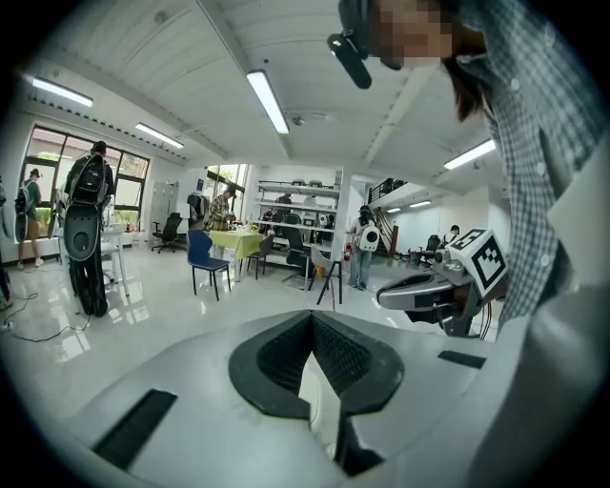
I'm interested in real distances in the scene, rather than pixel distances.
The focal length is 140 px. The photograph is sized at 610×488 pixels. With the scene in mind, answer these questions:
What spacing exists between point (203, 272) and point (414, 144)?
14.964 feet

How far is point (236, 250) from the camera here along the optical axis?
206.5cm

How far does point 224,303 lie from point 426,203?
6284mm

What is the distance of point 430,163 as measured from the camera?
8.045 feet

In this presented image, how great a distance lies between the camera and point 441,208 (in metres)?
3.79

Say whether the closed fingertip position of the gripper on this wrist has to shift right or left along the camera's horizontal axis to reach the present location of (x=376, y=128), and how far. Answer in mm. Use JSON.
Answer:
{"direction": "right", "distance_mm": 1145}

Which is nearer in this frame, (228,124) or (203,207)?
(228,124)

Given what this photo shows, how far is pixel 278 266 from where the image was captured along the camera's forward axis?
11.006 ft

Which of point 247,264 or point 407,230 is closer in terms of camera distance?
point 247,264

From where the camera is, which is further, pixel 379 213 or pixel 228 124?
pixel 379 213

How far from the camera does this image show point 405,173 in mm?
3097

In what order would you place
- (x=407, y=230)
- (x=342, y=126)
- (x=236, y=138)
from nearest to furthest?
(x=342, y=126), (x=236, y=138), (x=407, y=230)

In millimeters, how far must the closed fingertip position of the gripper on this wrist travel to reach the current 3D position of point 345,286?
2746

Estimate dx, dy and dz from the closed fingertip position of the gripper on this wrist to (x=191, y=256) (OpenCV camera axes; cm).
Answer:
(-141.2, 11.3, 134.1)

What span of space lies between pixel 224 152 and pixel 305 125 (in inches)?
99.63

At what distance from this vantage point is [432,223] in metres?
4.11

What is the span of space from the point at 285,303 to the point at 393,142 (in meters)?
3.36

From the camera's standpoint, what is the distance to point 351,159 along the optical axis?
3.17m

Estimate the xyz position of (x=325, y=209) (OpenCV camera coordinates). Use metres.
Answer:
(0.351, -0.698, 2.925)

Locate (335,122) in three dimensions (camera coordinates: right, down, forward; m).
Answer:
(0.469, -2.063, 2.029)

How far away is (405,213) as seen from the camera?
508.5 cm

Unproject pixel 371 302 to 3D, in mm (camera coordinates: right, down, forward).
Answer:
(975, 930, 2054)

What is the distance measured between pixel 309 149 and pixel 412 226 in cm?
458.4

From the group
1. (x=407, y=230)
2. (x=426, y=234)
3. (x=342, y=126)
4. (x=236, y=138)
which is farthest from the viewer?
(x=407, y=230)

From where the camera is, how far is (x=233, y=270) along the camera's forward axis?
2.65 metres

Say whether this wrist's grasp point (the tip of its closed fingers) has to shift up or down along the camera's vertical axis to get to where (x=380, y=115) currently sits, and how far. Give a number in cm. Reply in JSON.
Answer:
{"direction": "up", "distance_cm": 199.7}

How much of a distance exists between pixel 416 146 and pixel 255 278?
3.90m
